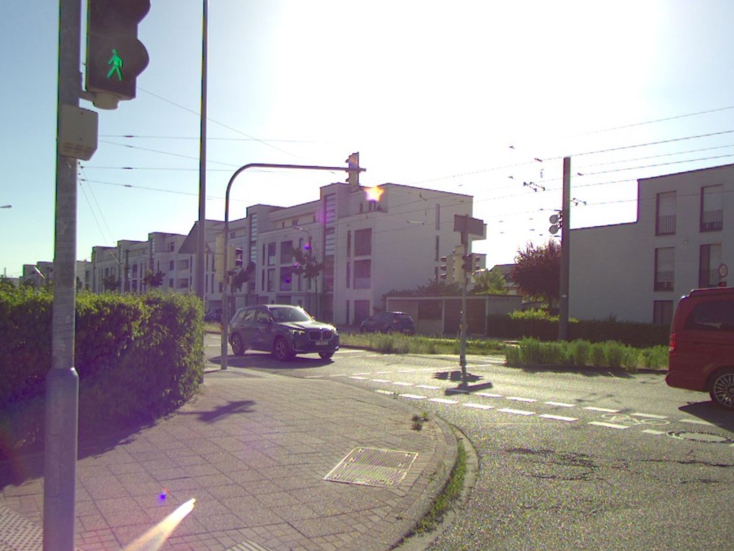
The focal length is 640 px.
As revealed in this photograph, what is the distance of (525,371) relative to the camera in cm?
1517

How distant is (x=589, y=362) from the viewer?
16912 mm

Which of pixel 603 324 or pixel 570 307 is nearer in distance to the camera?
pixel 603 324

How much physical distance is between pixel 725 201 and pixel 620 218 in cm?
533

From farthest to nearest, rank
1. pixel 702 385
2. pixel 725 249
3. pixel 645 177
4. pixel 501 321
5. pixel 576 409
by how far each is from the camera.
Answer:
1. pixel 501 321
2. pixel 645 177
3. pixel 725 249
4. pixel 702 385
5. pixel 576 409

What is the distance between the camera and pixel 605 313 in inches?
1586

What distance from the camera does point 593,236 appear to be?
135ft

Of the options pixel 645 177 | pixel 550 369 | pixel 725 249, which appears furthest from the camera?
pixel 645 177

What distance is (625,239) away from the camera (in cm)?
3957

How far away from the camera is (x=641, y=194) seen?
3867 centimetres

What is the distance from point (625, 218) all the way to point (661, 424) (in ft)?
108

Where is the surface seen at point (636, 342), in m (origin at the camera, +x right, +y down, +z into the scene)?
(7.64, 1.83, 18.85)

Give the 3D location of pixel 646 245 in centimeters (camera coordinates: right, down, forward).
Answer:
(1603, -151, 3861)

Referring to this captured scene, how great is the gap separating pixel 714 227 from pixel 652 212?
11.0 feet

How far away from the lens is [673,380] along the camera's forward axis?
11550mm

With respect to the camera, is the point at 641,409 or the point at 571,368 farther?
the point at 571,368

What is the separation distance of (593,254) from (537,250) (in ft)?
31.6

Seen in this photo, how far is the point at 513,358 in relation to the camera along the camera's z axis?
18.4 m

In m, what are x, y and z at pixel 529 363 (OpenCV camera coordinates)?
(4.44, 2.22, 17.25)

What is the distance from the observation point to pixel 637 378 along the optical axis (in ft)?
47.5

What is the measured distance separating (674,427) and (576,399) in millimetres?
2324

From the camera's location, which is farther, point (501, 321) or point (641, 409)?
point (501, 321)

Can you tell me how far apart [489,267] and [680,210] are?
45135 mm
